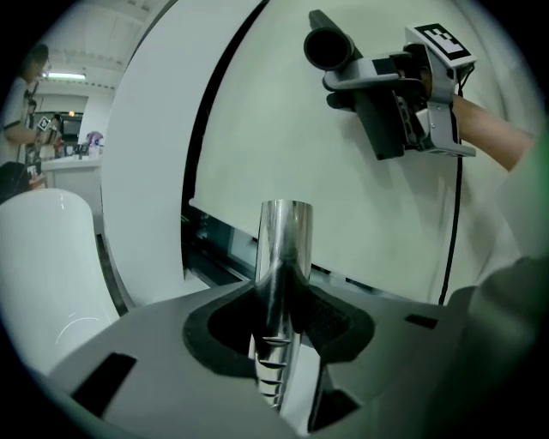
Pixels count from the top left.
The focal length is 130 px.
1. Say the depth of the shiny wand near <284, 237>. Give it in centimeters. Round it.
8 centimeters
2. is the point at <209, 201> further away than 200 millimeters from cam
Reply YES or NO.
YES
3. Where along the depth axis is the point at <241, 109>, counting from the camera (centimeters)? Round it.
23 centimeters
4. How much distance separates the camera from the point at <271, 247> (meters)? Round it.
0.08 meters
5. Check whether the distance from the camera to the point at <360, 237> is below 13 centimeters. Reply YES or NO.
NO
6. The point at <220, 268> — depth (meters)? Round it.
0.48 meters
